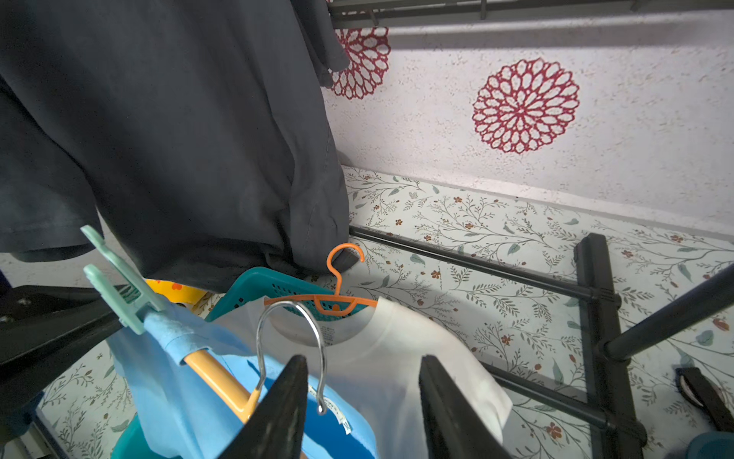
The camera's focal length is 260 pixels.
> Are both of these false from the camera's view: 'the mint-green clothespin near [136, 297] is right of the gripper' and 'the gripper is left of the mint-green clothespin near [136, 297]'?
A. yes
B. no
A
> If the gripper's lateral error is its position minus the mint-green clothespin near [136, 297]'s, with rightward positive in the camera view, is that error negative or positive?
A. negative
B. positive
B
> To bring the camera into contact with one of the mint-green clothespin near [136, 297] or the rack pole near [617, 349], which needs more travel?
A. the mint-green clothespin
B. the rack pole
B
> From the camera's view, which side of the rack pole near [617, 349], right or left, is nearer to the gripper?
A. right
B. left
B
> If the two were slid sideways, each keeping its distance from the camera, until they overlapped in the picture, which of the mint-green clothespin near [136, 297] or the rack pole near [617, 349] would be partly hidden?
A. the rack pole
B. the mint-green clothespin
A
